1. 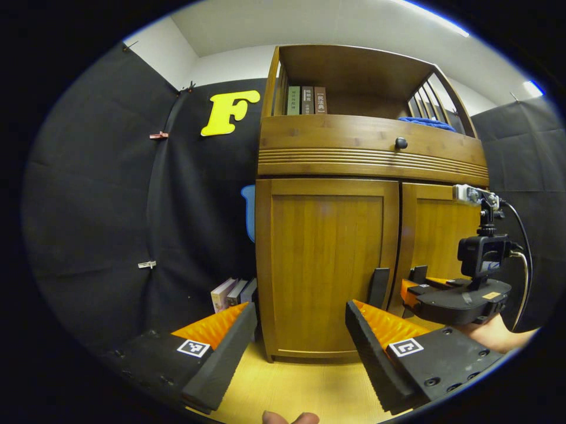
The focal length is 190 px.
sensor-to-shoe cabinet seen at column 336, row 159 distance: 33.6 cm
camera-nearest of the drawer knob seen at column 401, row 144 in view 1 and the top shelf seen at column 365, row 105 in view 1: the drawer knob
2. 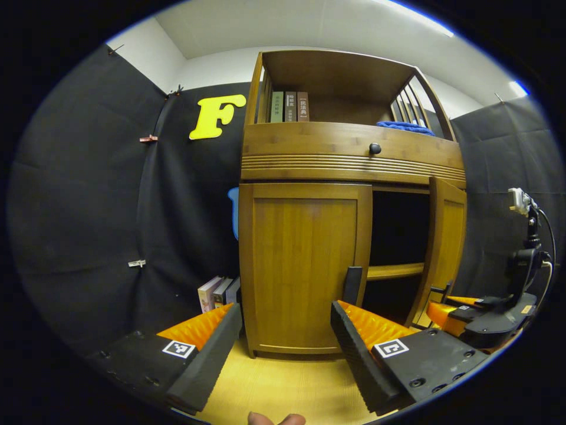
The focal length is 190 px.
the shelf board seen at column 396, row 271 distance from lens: 38.2 cm
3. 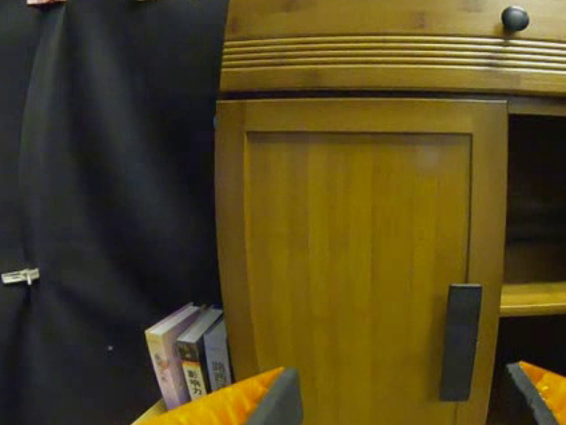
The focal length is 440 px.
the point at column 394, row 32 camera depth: 35.3 cm
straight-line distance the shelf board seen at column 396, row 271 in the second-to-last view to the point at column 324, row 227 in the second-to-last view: 23.1 cm
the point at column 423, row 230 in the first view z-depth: 29.5 cm
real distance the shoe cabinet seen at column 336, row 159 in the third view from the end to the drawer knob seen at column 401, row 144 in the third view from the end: 13.8 cm
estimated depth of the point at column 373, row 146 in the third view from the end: 32.2 cm
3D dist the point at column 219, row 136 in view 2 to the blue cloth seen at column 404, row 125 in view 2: 80.6 cm
